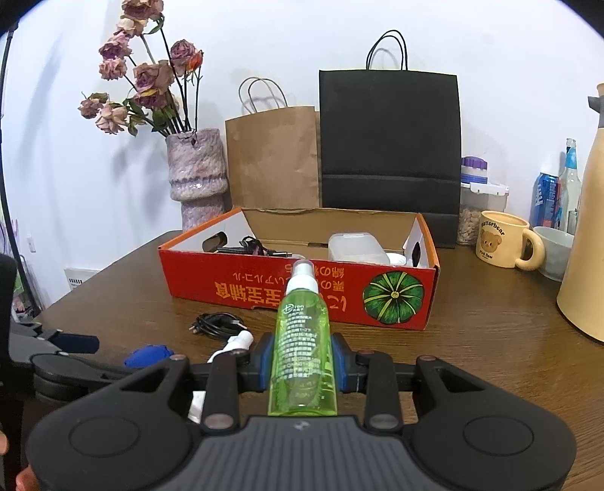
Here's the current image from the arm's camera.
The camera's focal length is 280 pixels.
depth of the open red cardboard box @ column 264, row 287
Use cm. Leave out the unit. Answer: 29.8
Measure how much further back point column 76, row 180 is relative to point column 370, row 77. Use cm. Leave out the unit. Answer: 34.6
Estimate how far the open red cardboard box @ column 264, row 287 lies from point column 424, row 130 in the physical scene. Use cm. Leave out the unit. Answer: 37.5
